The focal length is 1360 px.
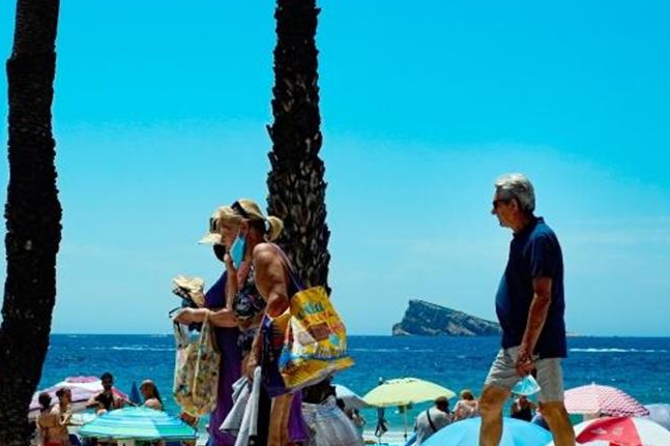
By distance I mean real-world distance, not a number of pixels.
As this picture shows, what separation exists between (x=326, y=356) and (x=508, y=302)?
1604 mm

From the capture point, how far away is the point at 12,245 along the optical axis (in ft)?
40.1

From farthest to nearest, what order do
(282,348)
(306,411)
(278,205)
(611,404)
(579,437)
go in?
(611,404), (579,437), (278,205), (306,411), (282,348)

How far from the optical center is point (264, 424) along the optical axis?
6.44 meters

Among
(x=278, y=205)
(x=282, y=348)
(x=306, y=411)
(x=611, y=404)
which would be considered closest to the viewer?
(x=282, y=348)

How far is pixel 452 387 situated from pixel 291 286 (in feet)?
245

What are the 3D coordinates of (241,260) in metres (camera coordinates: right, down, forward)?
(-0.46, 0.18, 6.71)

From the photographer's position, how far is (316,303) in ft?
21.2

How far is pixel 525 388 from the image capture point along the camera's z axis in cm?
924

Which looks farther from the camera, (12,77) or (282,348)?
(12,77)

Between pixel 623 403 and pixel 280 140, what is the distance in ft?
32.4

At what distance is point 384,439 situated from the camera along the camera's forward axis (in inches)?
1331

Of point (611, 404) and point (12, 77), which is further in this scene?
point (611, 404)

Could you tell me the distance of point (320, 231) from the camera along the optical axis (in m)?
14.0

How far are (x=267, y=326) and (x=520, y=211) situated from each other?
1838mm

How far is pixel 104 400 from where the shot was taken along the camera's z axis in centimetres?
1847

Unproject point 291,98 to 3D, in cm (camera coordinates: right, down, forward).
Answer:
(-45, -128, 1400)

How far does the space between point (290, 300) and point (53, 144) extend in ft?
21.6

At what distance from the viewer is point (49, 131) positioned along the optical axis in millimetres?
12442

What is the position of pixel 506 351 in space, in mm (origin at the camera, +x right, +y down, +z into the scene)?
(938, 702, 7557)

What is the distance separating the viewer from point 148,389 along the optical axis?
17320 millimetres

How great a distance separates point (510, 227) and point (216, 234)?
1797 mm

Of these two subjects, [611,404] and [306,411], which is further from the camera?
[611,404]
